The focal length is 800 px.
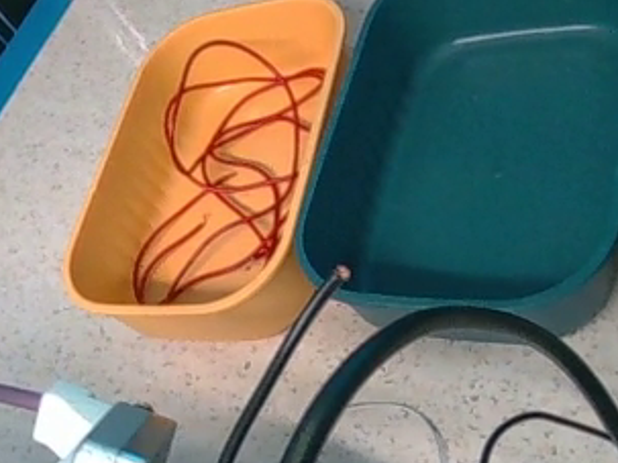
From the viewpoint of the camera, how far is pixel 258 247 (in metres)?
0.506

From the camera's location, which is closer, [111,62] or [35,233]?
[35,233]

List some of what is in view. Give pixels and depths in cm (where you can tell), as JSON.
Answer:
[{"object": "red cable", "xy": [221, 176]}, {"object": "black cable", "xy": [476, 319]}, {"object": "orange tray", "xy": [190, 315], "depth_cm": 43.6}]

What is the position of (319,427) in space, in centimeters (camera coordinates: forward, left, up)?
(8.3, -0.1, -2.1)

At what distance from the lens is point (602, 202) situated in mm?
440

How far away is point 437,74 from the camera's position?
0.544 meters

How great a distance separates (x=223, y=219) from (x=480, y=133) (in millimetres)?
178

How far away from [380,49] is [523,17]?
9.4 cm

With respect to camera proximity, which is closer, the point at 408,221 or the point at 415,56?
the point at 408,221

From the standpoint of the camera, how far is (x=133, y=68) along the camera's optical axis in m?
0.705

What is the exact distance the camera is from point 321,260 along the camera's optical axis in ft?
1.439

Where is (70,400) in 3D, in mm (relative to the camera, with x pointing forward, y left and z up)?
(263, 81, -57)

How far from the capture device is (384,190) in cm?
50.3

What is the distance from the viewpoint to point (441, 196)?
487mm

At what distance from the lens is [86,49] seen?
0.755 meters

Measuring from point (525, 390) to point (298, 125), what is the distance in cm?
24.5

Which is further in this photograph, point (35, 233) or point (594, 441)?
point (35, 233)

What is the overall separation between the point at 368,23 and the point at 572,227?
176 mm
